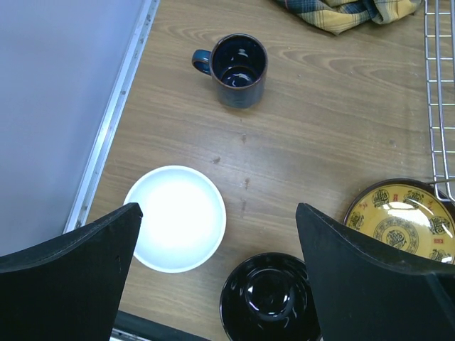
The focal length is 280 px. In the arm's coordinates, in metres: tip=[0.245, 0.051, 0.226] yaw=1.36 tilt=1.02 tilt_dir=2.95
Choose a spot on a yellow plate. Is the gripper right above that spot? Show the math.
Yellow plate: pixel (397, 212)
Spot straight below the gripper: (231, 213)
Offset right in the image ≈ 0.210 m
Offset up in the image ≈ -0.002 m
Image right, in the arm's axes = (cos(yaw), sin(yaw)) = (cos(1.36), sin(1.36)) = (0.209, 0.978)
Image up, in the arm's axes = (-sin(yaw), cos(yaw)) = (-0.978, 0.209)
Move = offset right × image right + offset up × image up = 0.210 × (0.209, 0.978) + (-0.002) × (-0.978, 0.209) = (0.046, 0.205) m
New position = tip + move = (0.245, 0.051) + (0.046, 0.205) = (0.291, 0.256) m
Distance to move = √(0.046² + 0.205²) = 0.210 m
Lined up (within 0.02 m)? 0.210 ≥ 0.02, so no
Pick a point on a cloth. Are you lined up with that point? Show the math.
Cloth: pixel (334, 15)
Spot straight below the gripper: (231, 213)
Offset right in the image ≈ 0.137 m
Offset up in the image ≈ 0.251 m
Image right, in the arm's axes = (cos(yaw), sin(yaw)) = (cos(1.36), sin(1.36)) = (0.209, 0.978)
Image up, in the arm's axes = (-sin(yaw), cos(yaw)) = (-0.978, 0.209)
Move = offset right × image right + offset up × image up = 0.137 × (0.209, 0.978) + 0.251 × (-0.978, 0.209) = (-0.217, 0.186) m
New position = tip + move = (0.245, 0.051) + (-0.217, 0.186) = (0.028, 0.237) m
Distance to move = √((-0.217)² + 0.186²) = 0.286 m
Lined up (within 0.02 m)? 0.286 ≥ 0.02, so no
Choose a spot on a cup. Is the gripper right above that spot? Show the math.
Cup: pixel (236, 63)
Spot straight below the gripper: (231, 213)
Offset right in the image ≈ 0.009 m
Offset up in the image ≈ 0.186 m
Image right, in the arm's axes = (cos(yaw), sin(yaw)) = (cos(1.36), sin(1.36)) = (0.209, 0.978)
Image up, in the arm's axes = (-sin(yaw), cos(yaw)) = (-0.978, 0.209)
Move = offset right × image right + offset up × image up = 0.009 × (0.209, 0.978) + 0.186 × (-0.978, 0.209) = (-0.180, 0.048) m
New position = tip + move = (0.245, 0.051) + (-0.180, 0.048) = (0.065, 0.099) m
Distance to move = √((-0.180)² + 0.048²) = 0.186 m
Lined up (within 0.02 m)? 0.186 ≥ 0.02, so no
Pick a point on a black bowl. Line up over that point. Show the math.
Black bowl: pixel (266, 301)
Spot straight below the gripper: (231, 213)
Offset right in the image ≈ 0.042 m
Offset up in the image ≈ -0.106 m
Image right, in the arm's axes = (cos(yaw), sin(yaw)) = (cos(1.36), sin(1.36)) = (0.209, 0.978)
Image up, in the arm's axes = (-sin(yaw), cos(yaw)) = (-0.978, 0.209)
Move = offset right × image right + offset up × image up = 0.042 × (0.209, 0.978) + (-0.106) × (-0.978, 0.209) = (0.112, 0.019) m
New position = tip + move = (0.245, 0.051) + (0.112, 0.019) = (0.357, 0.070) m
Distance to move = √(0.112² + 0.019²) = 0.114 m
Lined up to begin with (within 0.02 m)? 0.114 ≥ 0.02, so no
